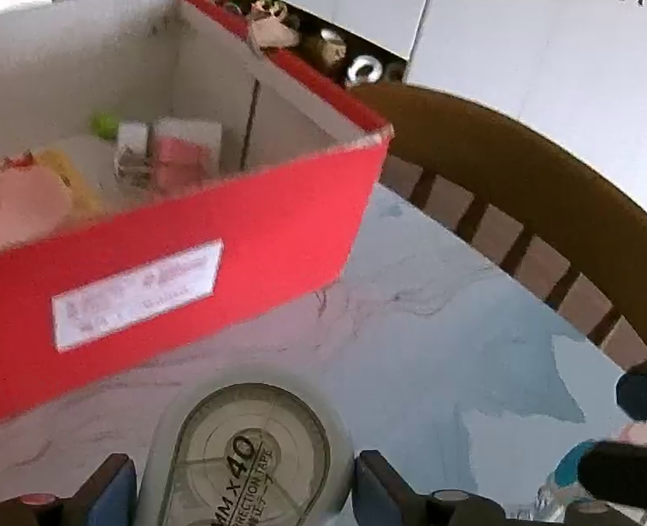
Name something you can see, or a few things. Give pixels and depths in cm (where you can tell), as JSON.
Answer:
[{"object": "glass-topped table", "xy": [465, 344]}, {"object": "open red box", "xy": [80, 301], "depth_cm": 24.5}, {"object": "wooden chair", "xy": [593, 241], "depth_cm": 51.2}]

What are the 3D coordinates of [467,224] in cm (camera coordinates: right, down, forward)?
(13.8, -3.7, 59.9)

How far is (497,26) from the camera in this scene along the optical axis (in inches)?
72.15

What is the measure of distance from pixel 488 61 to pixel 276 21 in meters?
0.85

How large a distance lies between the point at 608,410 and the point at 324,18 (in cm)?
210.2

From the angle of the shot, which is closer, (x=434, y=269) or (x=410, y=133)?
(x=434, y=269)

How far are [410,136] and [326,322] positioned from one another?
0.27m

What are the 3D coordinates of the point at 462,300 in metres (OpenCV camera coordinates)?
(0.089, 0.023, 0.402)

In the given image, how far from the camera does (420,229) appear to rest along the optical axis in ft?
1.46

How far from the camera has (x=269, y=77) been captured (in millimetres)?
367

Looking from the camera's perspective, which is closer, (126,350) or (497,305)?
(126,350)

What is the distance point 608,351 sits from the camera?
0.54 m

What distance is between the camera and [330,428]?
14.8 centimetres

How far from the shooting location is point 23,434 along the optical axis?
26.3 cm

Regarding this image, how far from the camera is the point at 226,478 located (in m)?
0.14

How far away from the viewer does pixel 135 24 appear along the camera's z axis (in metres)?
0.41

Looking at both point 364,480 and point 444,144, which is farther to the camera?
point 444,144

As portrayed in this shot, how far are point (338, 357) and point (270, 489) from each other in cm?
20.4
